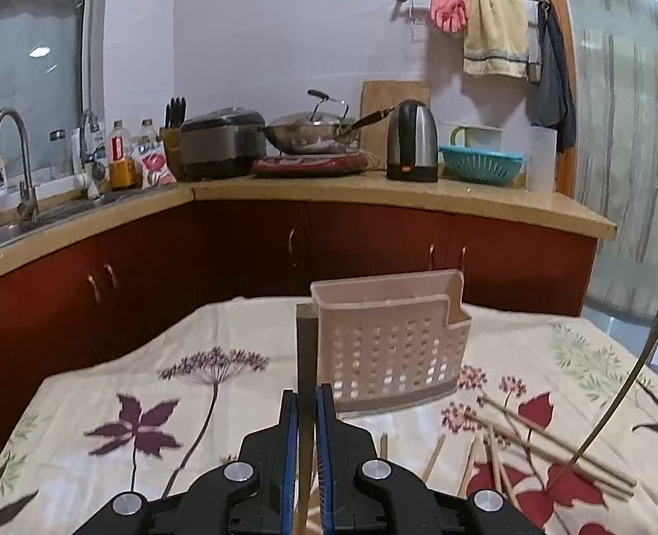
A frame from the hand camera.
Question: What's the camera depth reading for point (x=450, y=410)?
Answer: about 40 cm

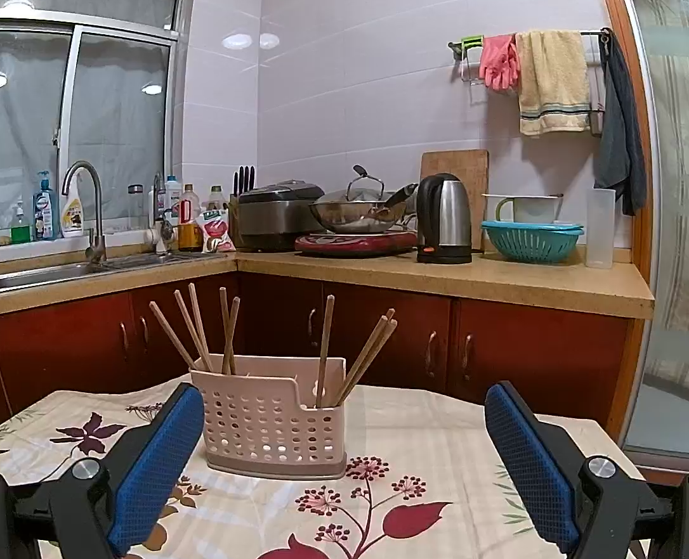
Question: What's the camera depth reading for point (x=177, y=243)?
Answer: about 149 cm

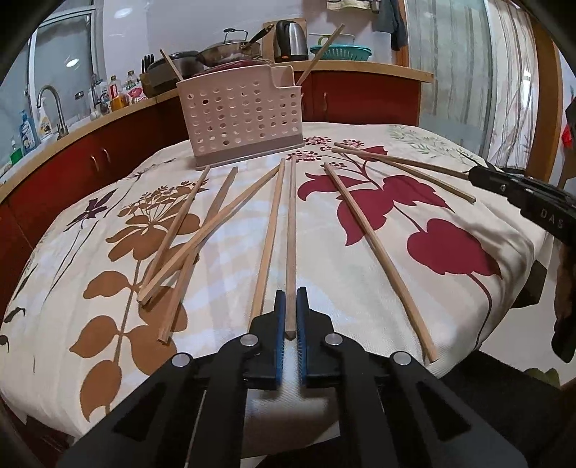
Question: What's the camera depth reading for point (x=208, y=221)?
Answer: about 20 cm

